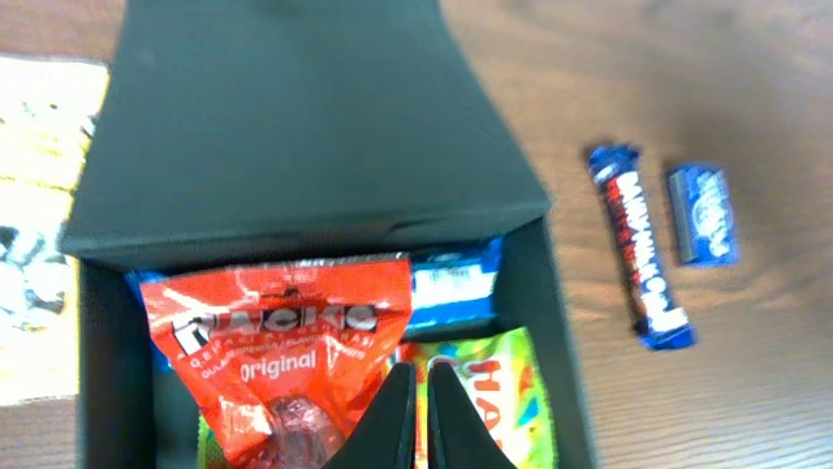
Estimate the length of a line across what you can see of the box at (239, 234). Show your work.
Actual size ≈ 19.6 cm
Endpoints: (65, 234), (547, 234)
Size in the image = 547 − 65 = 482 px
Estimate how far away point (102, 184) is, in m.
0.160
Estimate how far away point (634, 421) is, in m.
0.284
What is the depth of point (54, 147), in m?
0.186
